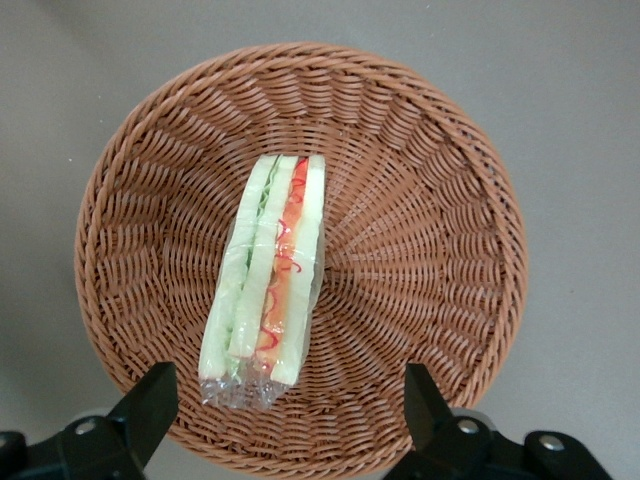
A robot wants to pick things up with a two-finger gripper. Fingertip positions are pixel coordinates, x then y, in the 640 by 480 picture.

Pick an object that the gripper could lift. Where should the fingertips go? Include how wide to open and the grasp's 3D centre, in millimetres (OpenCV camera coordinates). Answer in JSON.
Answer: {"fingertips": [[183, 294], [344, 297]], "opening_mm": 87, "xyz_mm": [-32, 27, 207]}

